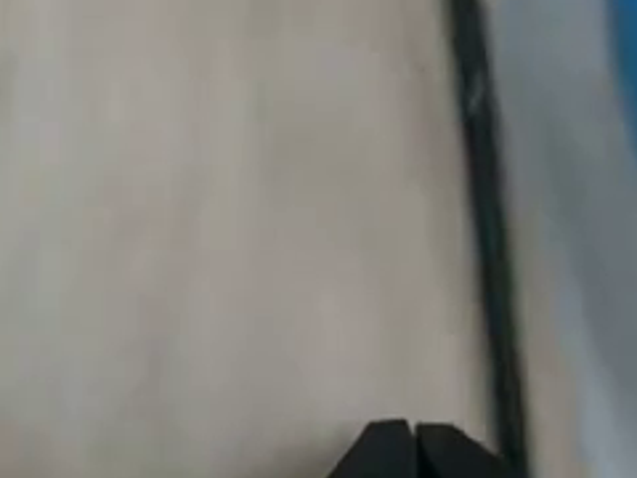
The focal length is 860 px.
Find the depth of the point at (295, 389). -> 101 millimetres.
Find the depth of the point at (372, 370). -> 107 millimetres.
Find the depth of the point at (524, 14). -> 133 millimetres.
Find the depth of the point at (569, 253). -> 127 millimetres.
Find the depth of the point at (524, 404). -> 118 millimetres.
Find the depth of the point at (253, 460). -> 96 millimetres.
